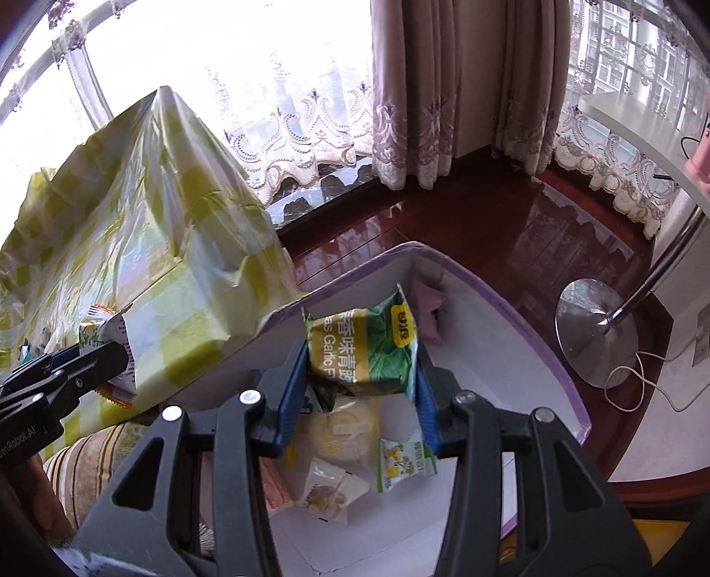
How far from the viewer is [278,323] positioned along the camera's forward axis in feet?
0.760

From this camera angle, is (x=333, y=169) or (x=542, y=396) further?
(x=333, y=169)

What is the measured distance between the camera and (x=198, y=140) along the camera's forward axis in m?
0.252

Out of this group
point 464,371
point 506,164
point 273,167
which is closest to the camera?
point 464,371

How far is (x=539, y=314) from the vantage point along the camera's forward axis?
0.811 meters

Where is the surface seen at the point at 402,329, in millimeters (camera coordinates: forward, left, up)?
(112, -18, -22)

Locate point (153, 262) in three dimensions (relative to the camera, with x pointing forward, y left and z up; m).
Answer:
(0.252, 0.240, 0.017)

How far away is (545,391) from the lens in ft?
0.612

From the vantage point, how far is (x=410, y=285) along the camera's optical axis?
0.287m

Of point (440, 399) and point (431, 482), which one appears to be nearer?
point (440, 399)

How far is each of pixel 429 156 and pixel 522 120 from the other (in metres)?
0.580

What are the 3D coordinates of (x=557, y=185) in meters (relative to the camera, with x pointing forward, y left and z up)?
(1.186, -1.119, 0.514)

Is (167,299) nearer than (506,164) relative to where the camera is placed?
Yes

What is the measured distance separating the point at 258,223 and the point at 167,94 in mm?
272

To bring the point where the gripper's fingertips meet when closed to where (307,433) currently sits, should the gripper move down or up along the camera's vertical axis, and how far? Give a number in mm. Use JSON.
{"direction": "down", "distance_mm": 121}

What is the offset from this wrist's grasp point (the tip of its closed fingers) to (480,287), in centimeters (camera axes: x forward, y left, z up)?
(9.1, -10.4, 2.7)

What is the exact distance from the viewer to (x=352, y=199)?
116.2 cm

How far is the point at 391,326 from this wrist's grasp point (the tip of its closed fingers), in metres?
0.026

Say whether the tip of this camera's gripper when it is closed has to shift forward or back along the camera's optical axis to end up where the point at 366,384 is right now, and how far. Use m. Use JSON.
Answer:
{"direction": "back", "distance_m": 0.028}

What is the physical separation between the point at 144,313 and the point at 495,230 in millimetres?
1178

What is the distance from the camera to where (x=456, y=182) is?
4.075ft

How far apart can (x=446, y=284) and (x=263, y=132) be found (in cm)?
85.6

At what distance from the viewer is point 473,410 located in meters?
0.071

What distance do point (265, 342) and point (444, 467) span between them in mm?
226

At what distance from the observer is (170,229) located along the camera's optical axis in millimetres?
256

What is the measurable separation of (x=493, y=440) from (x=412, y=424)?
23.4cm

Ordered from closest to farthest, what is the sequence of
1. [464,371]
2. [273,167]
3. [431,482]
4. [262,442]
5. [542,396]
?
[262,442], [542,396], [431,482], [464,371], [273,167]
